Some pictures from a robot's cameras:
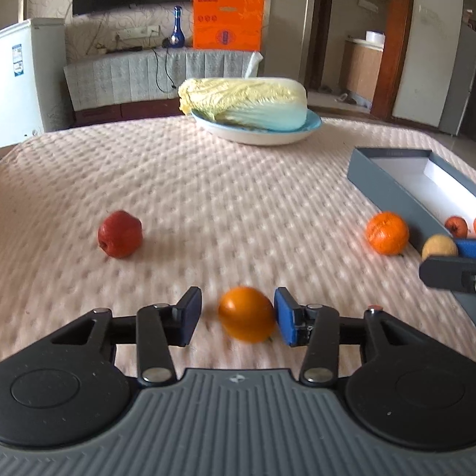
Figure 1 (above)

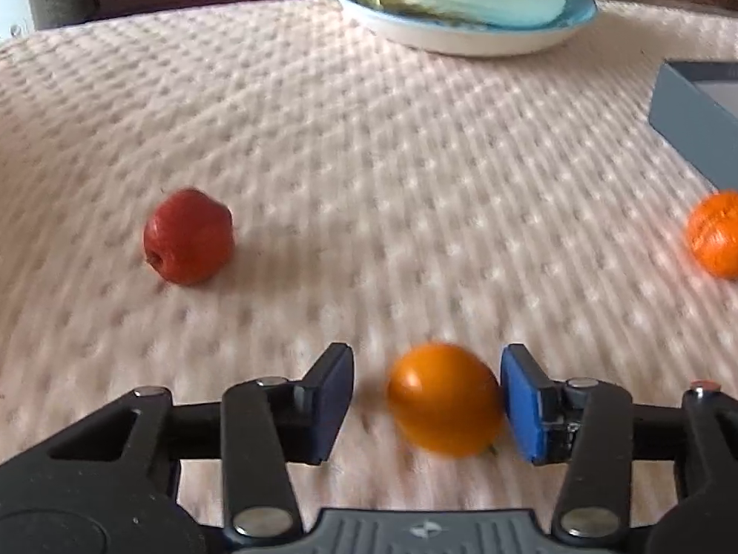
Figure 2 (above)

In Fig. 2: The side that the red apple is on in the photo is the left.
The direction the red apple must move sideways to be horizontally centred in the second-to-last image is right.
